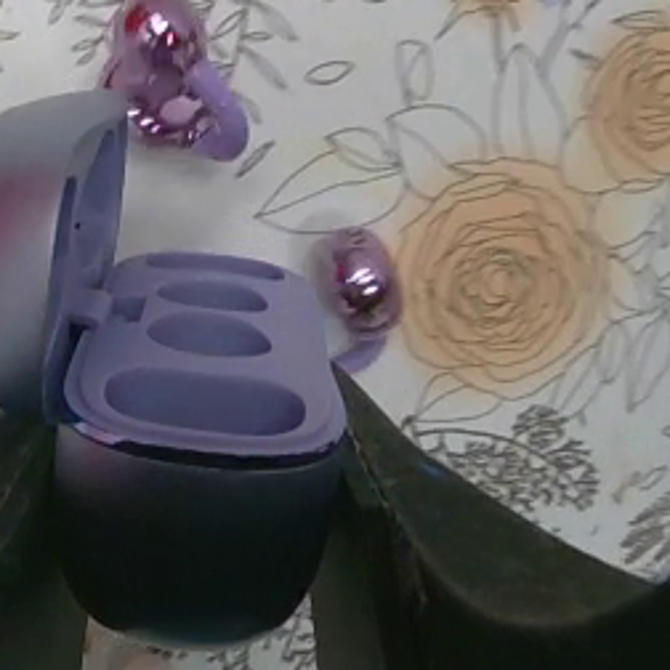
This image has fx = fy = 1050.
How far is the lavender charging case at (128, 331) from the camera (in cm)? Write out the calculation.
Physical size ~ 5.9 cm
Edge pixels: (1, 115), (292, 610)
Size in the image = sqrt((292 - 1)**2 + (610 - 115)**2) = 574 px
Distance = focal length * physical size / size in the image = 1050 * 5.9 / 574 = 10.8 cm
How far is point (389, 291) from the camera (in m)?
0.165
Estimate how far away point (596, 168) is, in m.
0.182
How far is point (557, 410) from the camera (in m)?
0.188
